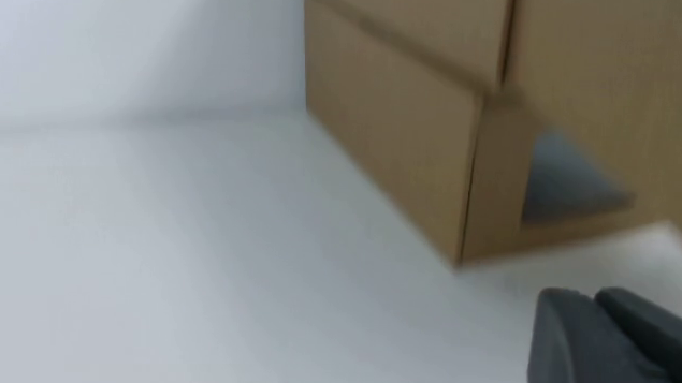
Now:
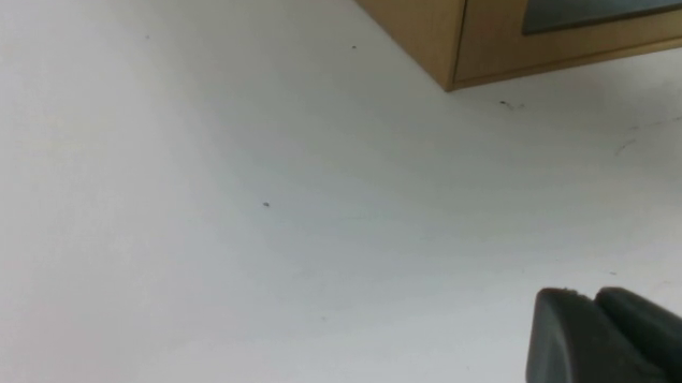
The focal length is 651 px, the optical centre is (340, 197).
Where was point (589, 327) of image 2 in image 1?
on the gripper
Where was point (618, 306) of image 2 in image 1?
on the gripper
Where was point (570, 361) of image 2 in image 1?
on the gripper
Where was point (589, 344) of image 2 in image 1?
on the gripper
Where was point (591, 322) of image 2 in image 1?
on the gripper
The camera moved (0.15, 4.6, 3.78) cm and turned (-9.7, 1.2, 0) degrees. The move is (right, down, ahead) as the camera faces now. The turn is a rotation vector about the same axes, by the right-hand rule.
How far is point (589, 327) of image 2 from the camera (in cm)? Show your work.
Match in image 1: it moves with the camera, so can't triangulate
Depth by eye: about 9.8 cm
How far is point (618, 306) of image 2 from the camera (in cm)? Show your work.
Match in image 1: it moves with the camera, so can't triangulate
Depth by eye: about 10.6 cm
